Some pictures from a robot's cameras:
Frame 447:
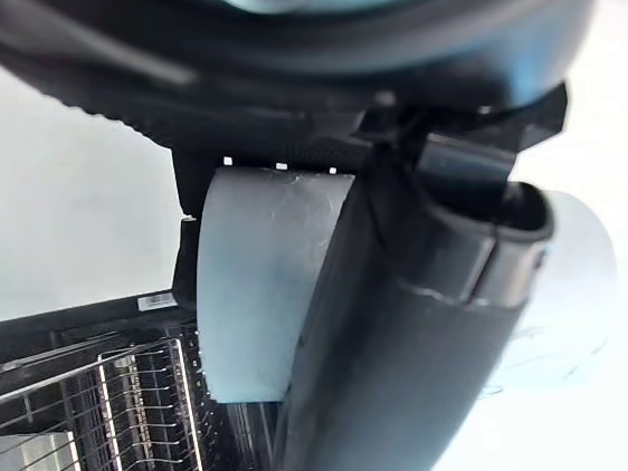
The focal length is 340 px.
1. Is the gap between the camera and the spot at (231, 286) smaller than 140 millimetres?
yep
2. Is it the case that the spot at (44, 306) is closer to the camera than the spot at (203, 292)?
nope
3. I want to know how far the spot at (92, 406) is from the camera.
~415 millimetres
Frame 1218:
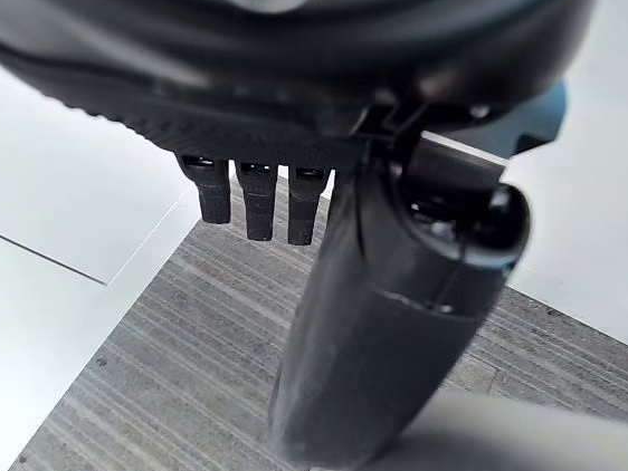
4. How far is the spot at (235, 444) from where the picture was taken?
~578 millimetres
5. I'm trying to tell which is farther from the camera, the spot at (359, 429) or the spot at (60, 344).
the spot at (60, 344)
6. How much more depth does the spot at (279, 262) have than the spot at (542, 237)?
~230 millimetres
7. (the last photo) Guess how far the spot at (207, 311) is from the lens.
~676 millimetres
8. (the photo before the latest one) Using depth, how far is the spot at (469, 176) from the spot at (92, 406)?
~520 millimetres
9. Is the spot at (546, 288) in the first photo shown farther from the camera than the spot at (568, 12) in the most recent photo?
yep
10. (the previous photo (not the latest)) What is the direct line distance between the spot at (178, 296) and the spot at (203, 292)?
~19 millimetres
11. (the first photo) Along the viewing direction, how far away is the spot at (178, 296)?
~101 millimetres
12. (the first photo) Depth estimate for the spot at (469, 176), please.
~52 millimetres
